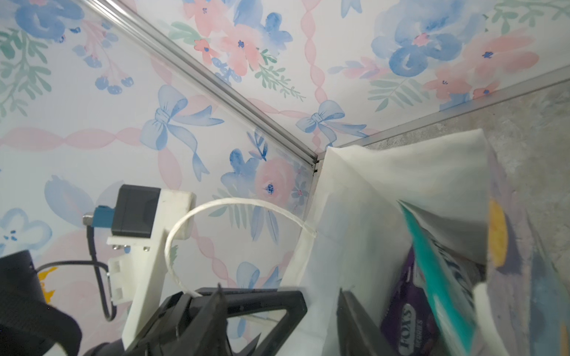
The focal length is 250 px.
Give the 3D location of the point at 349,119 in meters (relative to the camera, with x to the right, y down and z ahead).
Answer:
(0.150, -0.130, 0.581)

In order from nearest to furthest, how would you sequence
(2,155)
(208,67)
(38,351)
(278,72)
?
(38,351)
(2,155)
(278,72)
(208,67)

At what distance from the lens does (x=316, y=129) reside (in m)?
0.64

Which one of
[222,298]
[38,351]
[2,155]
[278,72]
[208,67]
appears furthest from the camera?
[208,67]

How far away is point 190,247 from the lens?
1.676ft

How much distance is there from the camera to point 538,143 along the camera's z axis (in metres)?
0.33

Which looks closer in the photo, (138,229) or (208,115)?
(138,229)

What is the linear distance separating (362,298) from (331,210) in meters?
0.12

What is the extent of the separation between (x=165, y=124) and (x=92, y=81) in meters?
0.14

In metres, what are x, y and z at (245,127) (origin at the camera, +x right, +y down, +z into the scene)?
(-0.106, -0.124, 0.643)

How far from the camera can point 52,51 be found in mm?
421

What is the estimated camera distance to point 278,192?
677 millimetres

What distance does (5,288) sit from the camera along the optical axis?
0.14 meters

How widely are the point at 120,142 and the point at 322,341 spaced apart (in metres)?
0.47

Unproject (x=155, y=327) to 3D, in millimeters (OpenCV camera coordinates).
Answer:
(-75, 81, 148)

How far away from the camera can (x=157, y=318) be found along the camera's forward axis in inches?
6.36

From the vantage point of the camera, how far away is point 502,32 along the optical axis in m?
0.34

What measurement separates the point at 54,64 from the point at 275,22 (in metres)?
0.39

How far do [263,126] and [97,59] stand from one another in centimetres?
36.8

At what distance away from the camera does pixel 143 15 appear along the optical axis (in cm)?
48.9

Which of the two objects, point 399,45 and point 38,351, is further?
point 399,45

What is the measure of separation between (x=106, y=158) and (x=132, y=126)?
7.5 centimetres

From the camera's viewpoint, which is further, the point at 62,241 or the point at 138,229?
the point at 62,241
